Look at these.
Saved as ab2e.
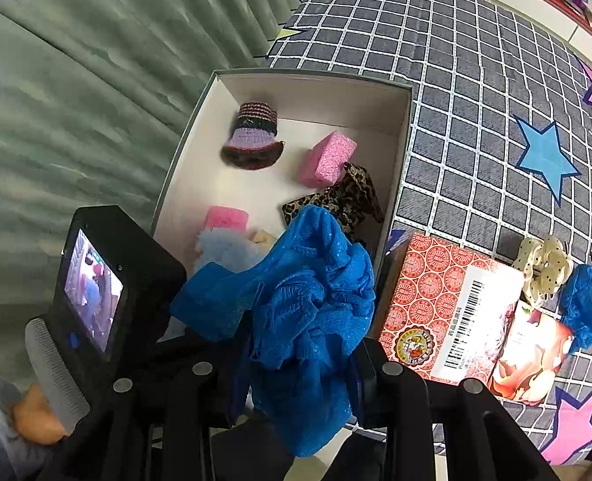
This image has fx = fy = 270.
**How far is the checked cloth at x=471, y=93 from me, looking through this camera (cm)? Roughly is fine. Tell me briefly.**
27 cm from the camera.

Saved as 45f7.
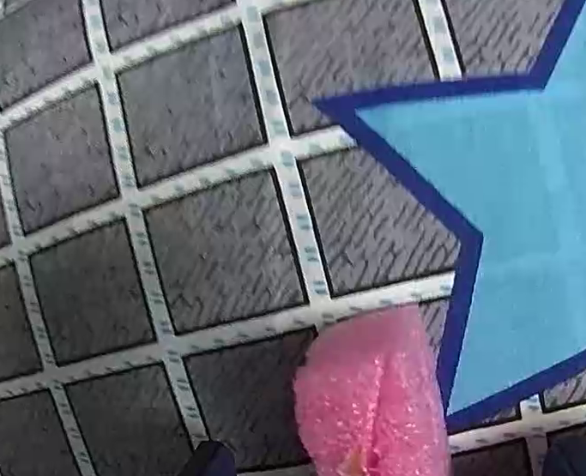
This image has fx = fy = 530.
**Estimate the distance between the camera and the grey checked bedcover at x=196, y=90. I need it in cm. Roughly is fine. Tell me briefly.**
It's 13 cm away.

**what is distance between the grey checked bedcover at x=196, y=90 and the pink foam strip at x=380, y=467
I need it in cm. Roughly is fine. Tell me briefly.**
Best guess: 10 cm.

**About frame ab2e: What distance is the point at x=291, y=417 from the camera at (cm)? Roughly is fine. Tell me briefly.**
8 cm, roughly.

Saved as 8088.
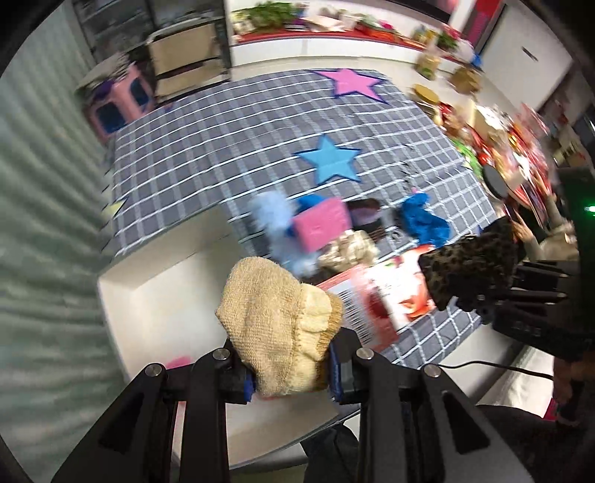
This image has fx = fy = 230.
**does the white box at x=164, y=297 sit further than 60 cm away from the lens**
No

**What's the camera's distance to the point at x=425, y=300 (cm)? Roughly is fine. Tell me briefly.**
27 cm, roughly.

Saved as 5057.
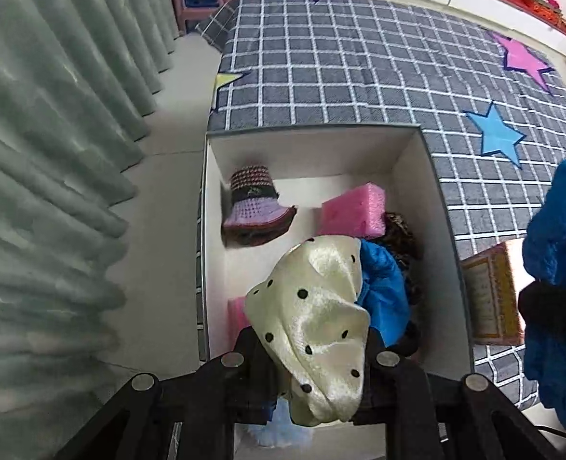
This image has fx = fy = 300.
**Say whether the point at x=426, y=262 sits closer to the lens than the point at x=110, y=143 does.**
Yes

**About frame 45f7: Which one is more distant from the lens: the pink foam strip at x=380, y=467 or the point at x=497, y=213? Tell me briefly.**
The point at x=497, y=213, by depth.

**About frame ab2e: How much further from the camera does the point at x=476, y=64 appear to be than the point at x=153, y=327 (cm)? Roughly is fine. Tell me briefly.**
Around 17 cm deeper.

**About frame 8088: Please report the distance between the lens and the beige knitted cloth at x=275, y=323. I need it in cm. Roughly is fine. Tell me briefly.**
I'd say 8 cm.

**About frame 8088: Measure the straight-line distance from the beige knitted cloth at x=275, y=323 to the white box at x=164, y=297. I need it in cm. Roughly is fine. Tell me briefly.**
Somewhere around 30 cm.

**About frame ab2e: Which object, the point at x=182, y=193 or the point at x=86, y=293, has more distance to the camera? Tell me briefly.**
The point at x=182, y=193 is the farther one.

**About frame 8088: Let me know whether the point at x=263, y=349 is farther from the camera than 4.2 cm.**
Yes

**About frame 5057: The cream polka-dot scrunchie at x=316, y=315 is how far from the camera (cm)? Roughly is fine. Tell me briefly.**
7 cm or so.

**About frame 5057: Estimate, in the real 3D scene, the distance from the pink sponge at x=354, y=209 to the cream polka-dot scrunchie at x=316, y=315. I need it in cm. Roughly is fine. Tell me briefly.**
That's roughly 22 cm.

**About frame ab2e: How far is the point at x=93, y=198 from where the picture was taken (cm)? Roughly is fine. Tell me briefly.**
Its depth is about 62 cm.

